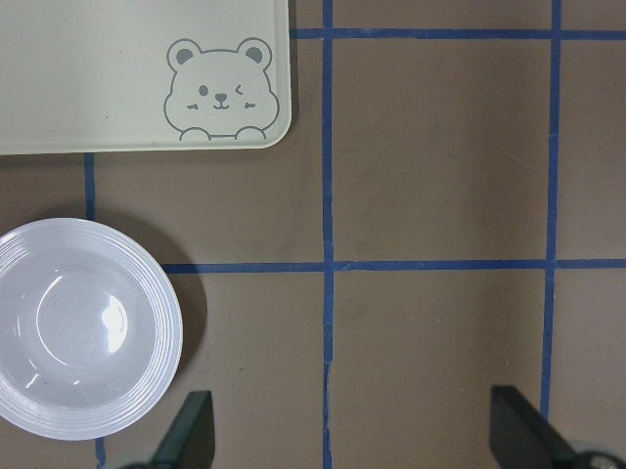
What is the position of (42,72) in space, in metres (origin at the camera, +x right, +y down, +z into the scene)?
(-0.281, -0.161, 0.456)

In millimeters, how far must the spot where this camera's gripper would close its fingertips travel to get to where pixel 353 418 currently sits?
368

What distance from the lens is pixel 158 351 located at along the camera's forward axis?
1.516 ft

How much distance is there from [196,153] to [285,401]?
0.28 metres

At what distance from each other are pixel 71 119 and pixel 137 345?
0.24m

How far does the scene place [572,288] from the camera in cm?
49.4

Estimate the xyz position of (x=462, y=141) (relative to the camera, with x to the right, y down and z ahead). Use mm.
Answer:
(152, -96, 478)

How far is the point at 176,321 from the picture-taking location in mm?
456

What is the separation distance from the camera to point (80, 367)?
0.48 m

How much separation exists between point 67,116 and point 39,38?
82 millimetres

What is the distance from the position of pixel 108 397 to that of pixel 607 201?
0.57 m

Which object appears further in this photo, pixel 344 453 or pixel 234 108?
pixel 344 453

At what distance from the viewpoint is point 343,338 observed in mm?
489

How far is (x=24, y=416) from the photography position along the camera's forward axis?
0.46 metres

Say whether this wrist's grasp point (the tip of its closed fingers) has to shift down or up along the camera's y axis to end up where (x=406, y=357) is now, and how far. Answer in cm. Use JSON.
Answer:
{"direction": "down", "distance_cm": 7.7}

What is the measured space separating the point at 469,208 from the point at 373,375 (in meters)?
0.21

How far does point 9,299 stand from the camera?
0.46 meters

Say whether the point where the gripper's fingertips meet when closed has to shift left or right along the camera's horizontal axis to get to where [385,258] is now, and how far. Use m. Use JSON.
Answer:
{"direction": "right", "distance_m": 0.061}

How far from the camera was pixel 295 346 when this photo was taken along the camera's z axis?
488 millimetres

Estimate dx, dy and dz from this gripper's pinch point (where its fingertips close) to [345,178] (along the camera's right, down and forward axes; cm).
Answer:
(1.8, -11.6, 31.7)

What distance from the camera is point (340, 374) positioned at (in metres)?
0.49

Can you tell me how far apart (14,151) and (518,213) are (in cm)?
53.1

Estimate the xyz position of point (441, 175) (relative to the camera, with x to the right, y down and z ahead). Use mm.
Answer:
(130, -60, 480)
